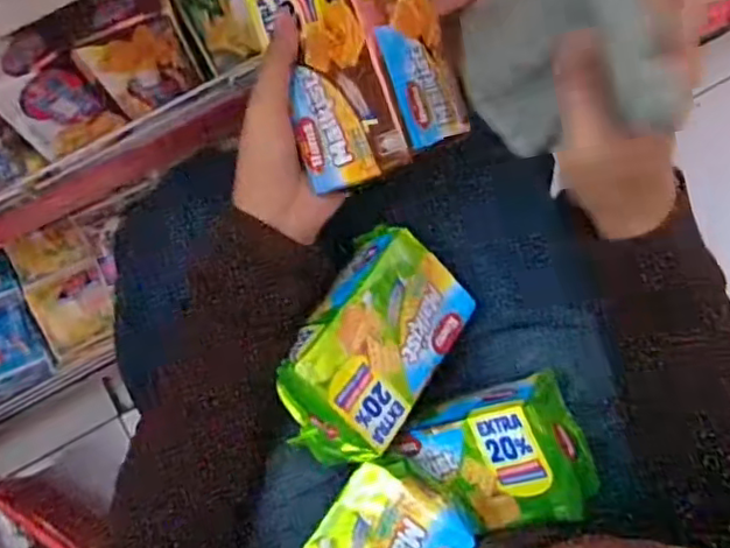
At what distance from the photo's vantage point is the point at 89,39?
1.551 ft

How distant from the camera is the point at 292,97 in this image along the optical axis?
1.263 feet

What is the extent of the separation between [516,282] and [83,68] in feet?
1.138

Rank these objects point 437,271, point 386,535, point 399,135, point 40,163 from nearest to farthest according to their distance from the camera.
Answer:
point 399,135, point 386,535, point 437,271, point 40,163

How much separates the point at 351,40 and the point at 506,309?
0.742 ft

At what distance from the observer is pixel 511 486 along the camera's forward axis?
0.435m

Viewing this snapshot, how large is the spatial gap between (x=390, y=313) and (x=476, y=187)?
12.0 cm

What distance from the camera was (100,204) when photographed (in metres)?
0.747

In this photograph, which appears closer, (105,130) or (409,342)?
(409,342)

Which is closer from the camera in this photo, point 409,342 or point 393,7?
point 393,7

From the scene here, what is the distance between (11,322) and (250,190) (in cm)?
48.6

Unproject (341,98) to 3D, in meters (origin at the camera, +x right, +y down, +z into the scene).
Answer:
(-0.013, -0.093, 0.366)

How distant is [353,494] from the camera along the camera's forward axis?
0.415 m

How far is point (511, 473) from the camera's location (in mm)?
432

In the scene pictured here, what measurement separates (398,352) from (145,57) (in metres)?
0.293

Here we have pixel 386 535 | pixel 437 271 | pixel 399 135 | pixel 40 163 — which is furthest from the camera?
pixel 40 163

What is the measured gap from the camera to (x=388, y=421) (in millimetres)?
423

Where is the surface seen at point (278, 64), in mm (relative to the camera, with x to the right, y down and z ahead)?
(-49, -117, 381)

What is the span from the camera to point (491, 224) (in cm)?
48.6

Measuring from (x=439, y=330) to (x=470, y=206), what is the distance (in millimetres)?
97

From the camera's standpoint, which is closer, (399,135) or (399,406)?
(399,135)

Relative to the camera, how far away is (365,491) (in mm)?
414

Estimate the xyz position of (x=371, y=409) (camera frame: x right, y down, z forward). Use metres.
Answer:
(0.003, 0.081, 0.416)
